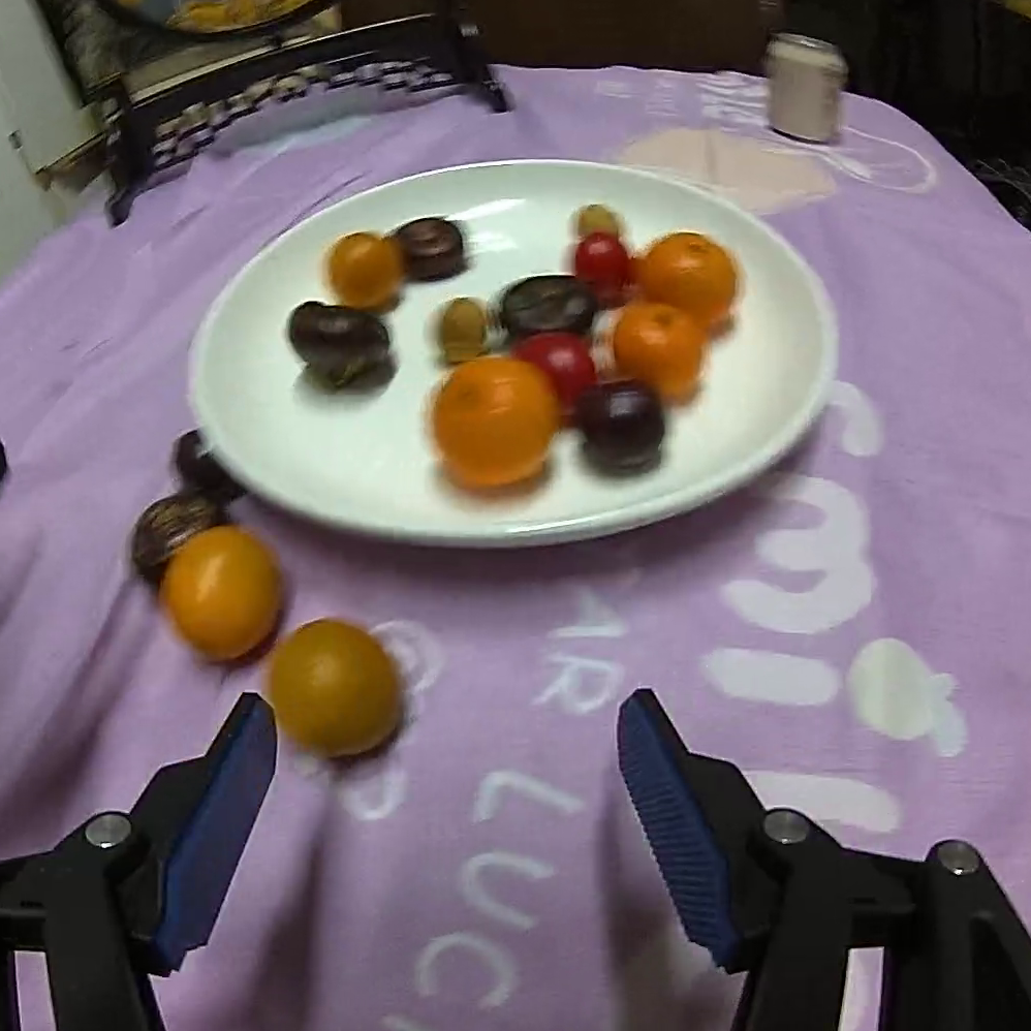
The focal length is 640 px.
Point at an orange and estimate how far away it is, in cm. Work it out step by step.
Position in the image: (497, 413)
Opposite edges: (435, 442), (558, 401)
Size in the image = √((558 − 435)² + (442 − 401)²) = 130 px
Actual size ≈ 3.9 cm
Depth = focal length × actual size / size in the image = 640 × 3.9 / 130 = 19.2 cm
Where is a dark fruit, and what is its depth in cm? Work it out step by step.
Position in the image: (623, 417)
Opposite edges: (615, 381), (628, 473)
Size in the image = √((628 − 615)² + (473 − 381)²) = 93 px
Actual size ≈ 2.9 cm
Depth = focal length × actual size / size in the image = 640 × 2.9 / 93 = 20.0 cm
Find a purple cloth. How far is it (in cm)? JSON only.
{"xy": [973, 618], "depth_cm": 15.3}
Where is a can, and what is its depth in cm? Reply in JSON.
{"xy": [807, 72], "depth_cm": 34.3}
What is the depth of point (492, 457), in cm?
18.9
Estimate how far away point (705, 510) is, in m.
0.199
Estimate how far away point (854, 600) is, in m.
0.168
